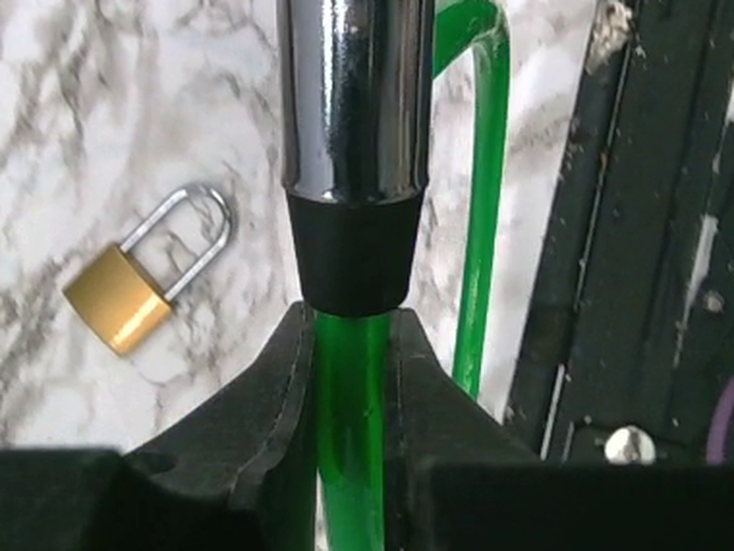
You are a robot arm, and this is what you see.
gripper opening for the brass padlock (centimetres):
4.8
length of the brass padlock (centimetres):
11.2
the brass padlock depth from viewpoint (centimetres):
45.7
